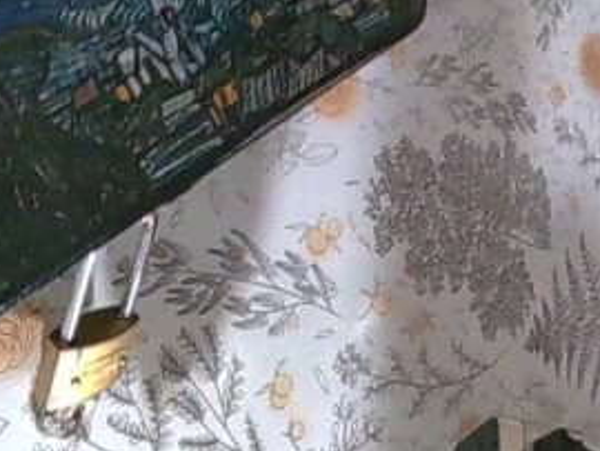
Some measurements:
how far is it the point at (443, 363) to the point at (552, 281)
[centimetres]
10.9 centimetres

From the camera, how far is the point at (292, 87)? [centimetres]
23.8 centimetres

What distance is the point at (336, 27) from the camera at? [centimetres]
24.9 centimetres

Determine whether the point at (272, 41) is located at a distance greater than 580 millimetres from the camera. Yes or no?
no

